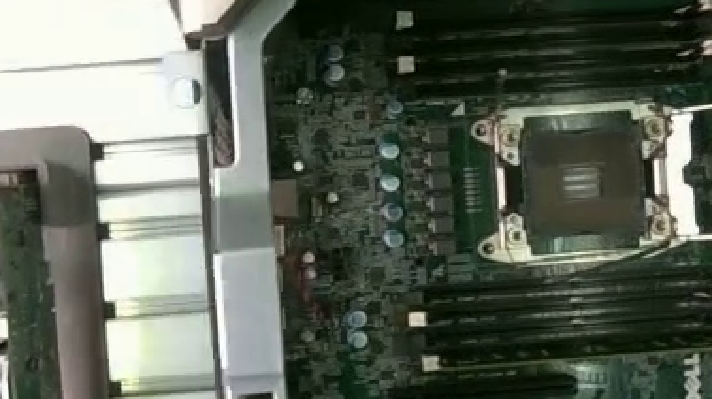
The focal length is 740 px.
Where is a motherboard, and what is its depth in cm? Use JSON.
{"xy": [573, 228], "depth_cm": 35.5}
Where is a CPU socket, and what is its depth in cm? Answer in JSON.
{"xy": [581, 177], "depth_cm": 35.4}
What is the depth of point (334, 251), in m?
0.352
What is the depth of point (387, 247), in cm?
35.4
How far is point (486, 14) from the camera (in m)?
0.353
